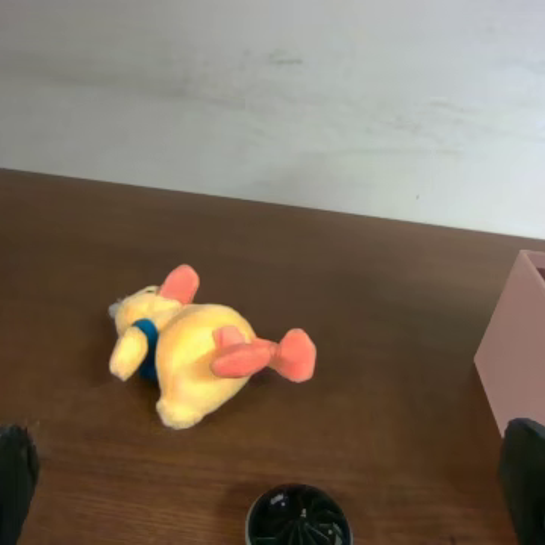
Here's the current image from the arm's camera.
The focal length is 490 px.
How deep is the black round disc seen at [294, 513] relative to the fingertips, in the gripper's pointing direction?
About 0.095m.

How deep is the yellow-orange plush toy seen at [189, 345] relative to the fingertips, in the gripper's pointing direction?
About 0.177m.

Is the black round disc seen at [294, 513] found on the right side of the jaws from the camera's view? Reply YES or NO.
YES.

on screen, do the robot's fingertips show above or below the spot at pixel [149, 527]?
Above.

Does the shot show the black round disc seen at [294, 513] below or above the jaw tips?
Below.

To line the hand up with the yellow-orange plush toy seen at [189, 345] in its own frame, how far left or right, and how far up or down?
0.046m to the left, 0.098m down.

